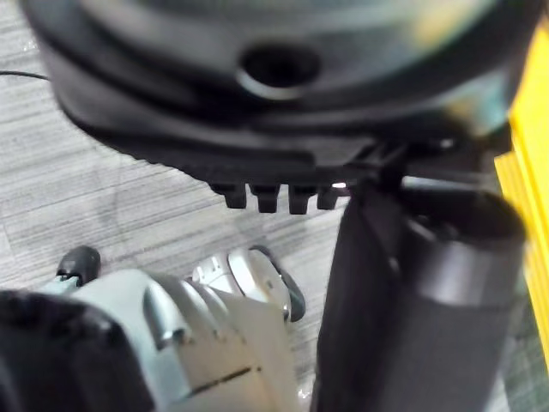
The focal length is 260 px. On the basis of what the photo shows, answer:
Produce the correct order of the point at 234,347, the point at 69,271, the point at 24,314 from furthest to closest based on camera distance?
the point at 69,271, the point at 234,347, the point at 24,314

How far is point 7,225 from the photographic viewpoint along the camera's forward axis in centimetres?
52.7

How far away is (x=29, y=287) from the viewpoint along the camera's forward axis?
0.546 metres

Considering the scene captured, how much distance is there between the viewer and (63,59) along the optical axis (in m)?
0.039

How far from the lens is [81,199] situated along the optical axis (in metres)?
0.545

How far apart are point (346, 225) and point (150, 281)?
94 mm

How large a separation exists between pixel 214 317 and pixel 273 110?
0.126 meters

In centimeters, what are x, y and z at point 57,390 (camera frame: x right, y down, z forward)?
(-4.8, 3.5, 5.2)

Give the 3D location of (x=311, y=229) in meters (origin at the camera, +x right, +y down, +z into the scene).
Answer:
(0.062, 0.025, 0.622)

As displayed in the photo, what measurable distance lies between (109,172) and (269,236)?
0.371 metres

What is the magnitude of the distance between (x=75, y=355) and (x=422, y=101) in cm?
9.1

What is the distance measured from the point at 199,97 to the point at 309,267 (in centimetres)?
61.2

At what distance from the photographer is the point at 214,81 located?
0.041m

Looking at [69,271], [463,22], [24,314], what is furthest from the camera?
[69,271]

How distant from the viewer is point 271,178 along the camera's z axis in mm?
79

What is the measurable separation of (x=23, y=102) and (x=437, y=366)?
2.558 ft

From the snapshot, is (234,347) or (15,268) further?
(15,268)

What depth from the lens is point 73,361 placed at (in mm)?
59

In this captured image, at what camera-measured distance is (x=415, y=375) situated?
47 mm

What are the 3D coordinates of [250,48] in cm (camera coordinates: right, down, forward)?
(-0.5, -2.5, 3.8)

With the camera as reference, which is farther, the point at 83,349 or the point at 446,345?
the point at 83,349

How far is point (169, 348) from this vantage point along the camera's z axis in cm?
9.5

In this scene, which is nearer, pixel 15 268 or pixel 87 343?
pixel 87 343
